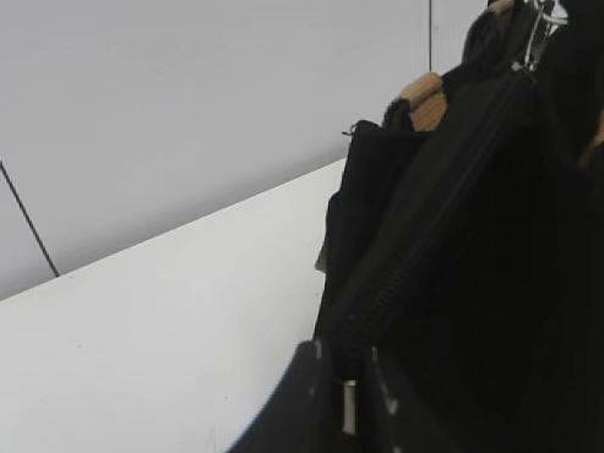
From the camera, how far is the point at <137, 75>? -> 18.6 in.
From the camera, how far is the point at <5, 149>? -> 17.7 in.
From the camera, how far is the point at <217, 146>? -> 21.0 in.
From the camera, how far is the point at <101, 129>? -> 18.8 in.
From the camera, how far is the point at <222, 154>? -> 21.3 in.
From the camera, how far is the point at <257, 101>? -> 21.0 in.
